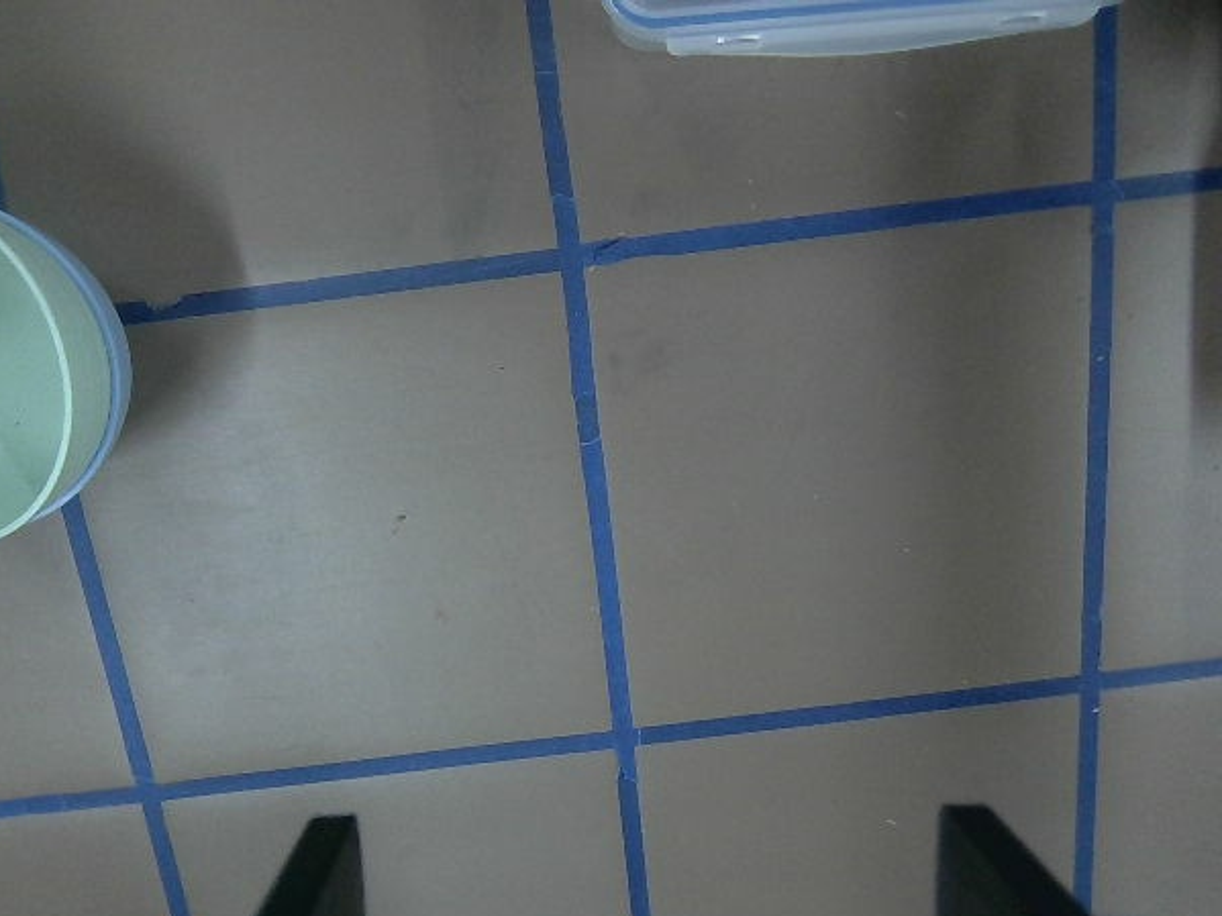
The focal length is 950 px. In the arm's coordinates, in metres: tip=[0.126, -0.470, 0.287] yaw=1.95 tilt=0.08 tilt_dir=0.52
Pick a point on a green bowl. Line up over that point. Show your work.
Green bowl: at (13, 358)
Going straight down, the gripper lands at: (592, 493)
Error right in the picture ~ -0.256 m
Error up in the picture ~ 0.072 m
Picture right, in the arm's axes = (cos(yaw), sin(yaw)) = (cos(1.95), sin(1.95)) = (-0.370, 0.929)
Picture up, in the arm's axes = (-sin(yaw), cos(yaw)) = (-0.929, -0.370)
Move = error right * picture right + error up * picture up = -0.256 * (-0.370, 0.929) + 0.072 * (-0.929, -0.370) = (0.028, -0.264) m
New position = tip + move = (0.126, -0.470) + (0.028, -0.264) = (0.154, -0.734) m
Distance to move = sqrt(0.028**2 + (-0.264)**2) = 0.265 m
Lined up before moving (within 0.02 m)? 0.265 >= 0.02, so no
